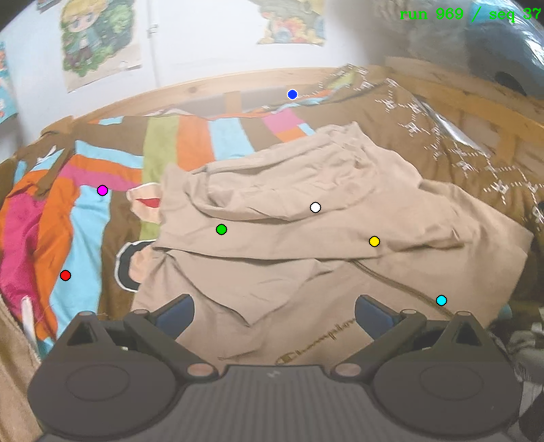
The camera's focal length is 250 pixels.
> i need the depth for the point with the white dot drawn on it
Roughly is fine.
36 centimetres
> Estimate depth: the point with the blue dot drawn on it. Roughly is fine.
68 centimetres
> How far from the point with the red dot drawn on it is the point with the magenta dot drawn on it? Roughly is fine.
19 centimetres
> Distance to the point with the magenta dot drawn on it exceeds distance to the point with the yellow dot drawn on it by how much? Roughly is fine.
5 centimetres
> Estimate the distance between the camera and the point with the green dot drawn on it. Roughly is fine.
35 centimetres
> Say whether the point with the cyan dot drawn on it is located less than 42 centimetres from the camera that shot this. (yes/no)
yes
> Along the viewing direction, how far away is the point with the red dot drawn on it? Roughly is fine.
23 centimetres
